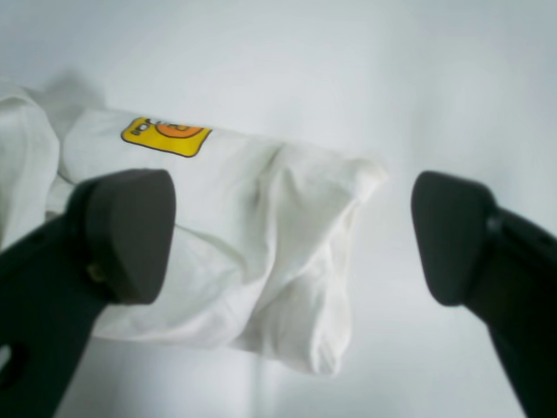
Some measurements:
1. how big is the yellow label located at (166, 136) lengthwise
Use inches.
I'd put the yellow label located at (166, 136) at 3.1 inches.
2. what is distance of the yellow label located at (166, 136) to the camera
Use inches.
Approximately 11.8 inches.
